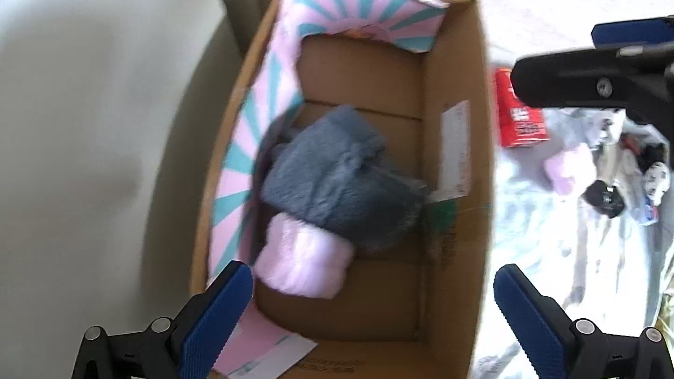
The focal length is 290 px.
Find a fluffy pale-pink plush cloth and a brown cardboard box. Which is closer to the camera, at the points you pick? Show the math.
Fluffy pale-pink plush cloth: at (304, 261), depth ≈ 22.1 cm
Brown cardboard box: at (396, 337), depth ≈ 26.6 cm
Compare the depths: 22.1 < 26.6
Closer to the camera: fluffy pale-pink plush cloth
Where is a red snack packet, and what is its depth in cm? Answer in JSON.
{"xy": [520, 124], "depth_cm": 28.8}
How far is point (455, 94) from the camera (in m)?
0.236
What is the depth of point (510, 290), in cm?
9.4
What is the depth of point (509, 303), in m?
0.093
